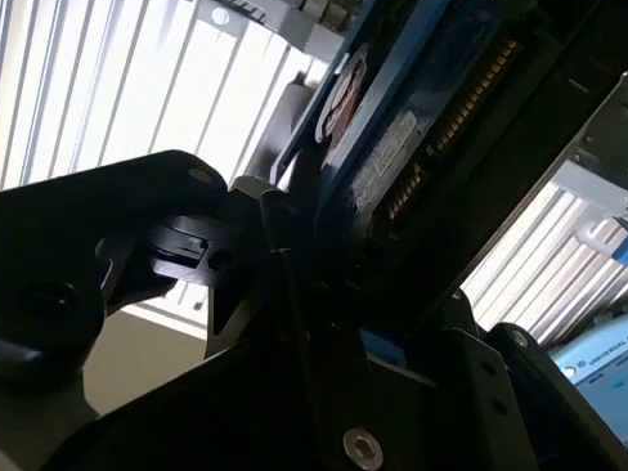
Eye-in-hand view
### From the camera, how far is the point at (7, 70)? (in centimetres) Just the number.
44.5

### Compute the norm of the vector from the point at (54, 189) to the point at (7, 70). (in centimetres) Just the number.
44.1

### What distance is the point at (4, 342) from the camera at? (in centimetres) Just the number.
6.3

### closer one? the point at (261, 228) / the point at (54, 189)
point at (54, 189)

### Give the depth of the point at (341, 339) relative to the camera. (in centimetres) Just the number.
8.5

